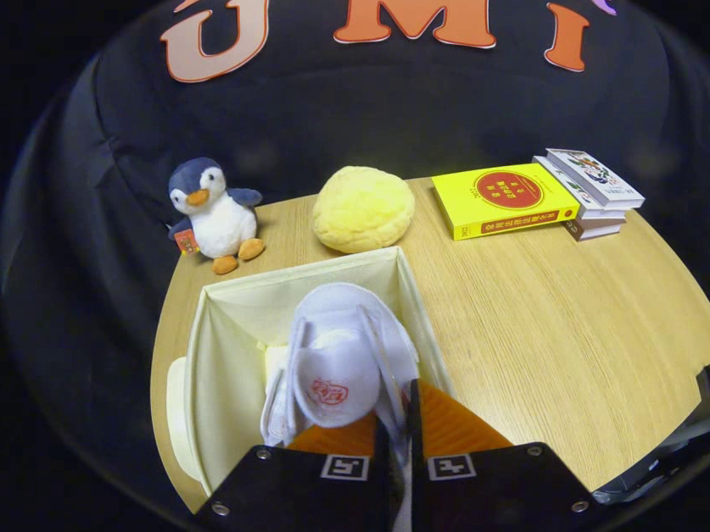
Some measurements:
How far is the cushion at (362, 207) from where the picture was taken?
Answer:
37.9 centimetres
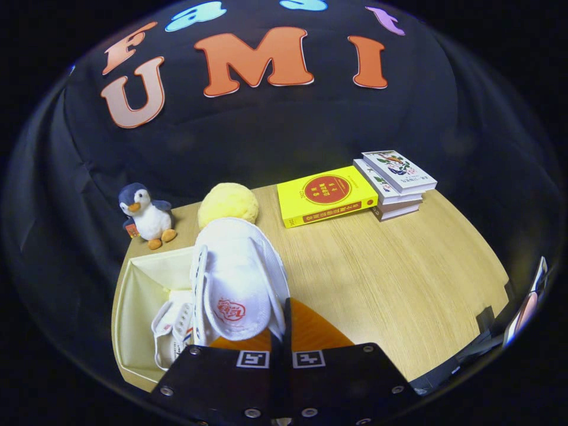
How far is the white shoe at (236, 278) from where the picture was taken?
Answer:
13.0 centimetres
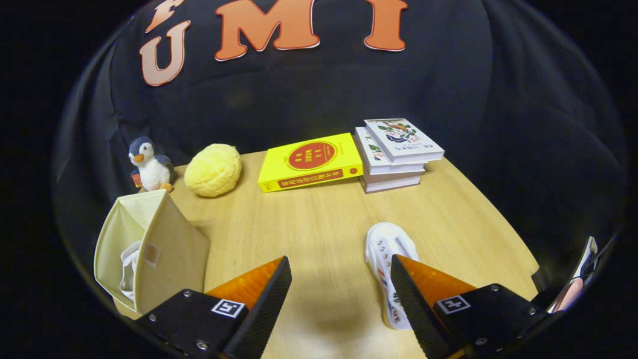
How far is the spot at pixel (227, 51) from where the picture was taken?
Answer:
47.9 centimetres
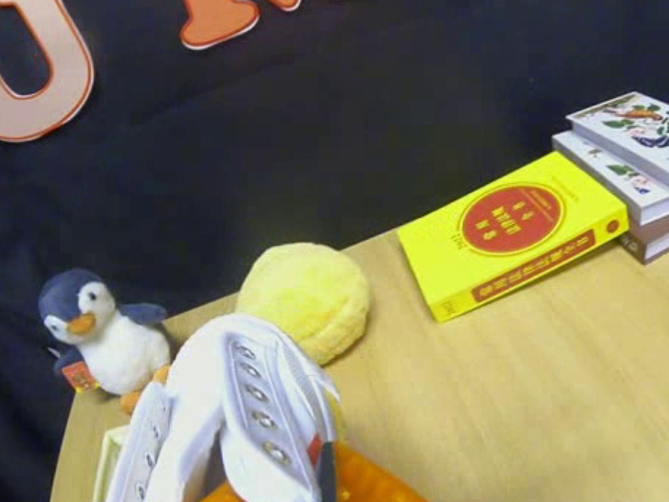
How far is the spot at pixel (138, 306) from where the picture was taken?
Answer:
58.2 centimetres
